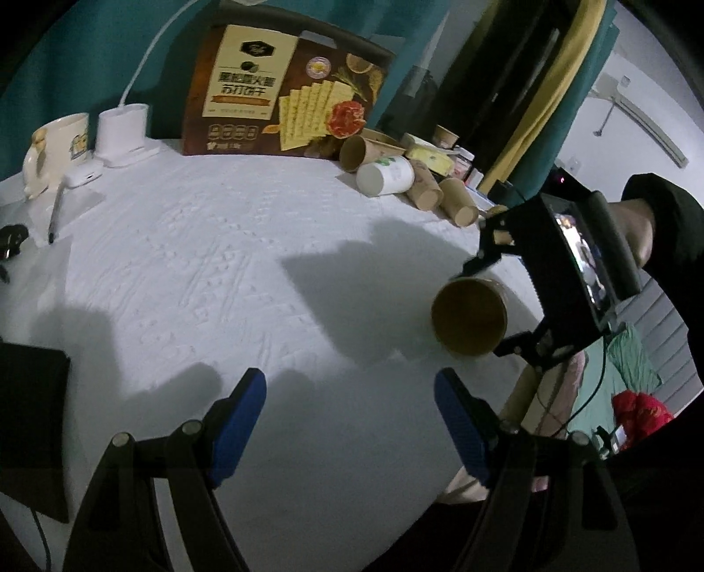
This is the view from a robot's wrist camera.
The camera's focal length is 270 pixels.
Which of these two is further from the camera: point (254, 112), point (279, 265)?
point (254, 112)
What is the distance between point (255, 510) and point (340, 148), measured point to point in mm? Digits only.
550
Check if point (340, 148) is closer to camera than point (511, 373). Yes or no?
No.
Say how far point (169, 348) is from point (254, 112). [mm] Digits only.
368
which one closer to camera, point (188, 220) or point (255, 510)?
point (255, 510)
